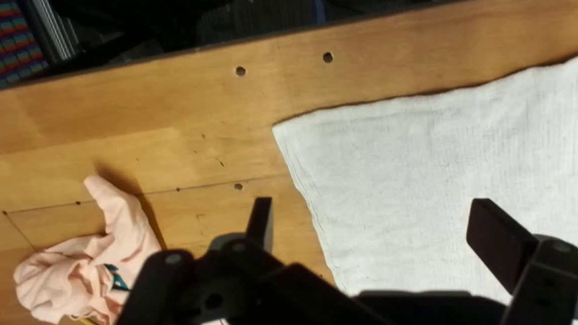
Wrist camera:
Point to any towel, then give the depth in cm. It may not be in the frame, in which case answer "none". column 432, row 178, 37.4 cm
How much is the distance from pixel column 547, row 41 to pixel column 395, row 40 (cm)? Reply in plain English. Between pixel column 547, row 41 and pixel column 395, row 40, the distance is 12.4 cm.
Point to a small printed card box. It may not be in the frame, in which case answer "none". none
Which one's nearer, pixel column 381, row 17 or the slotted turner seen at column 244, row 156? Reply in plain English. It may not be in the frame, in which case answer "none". none
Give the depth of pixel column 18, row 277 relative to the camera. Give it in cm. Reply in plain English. The range from the camera to pixel column 18, row 277 is 48.2 cm.
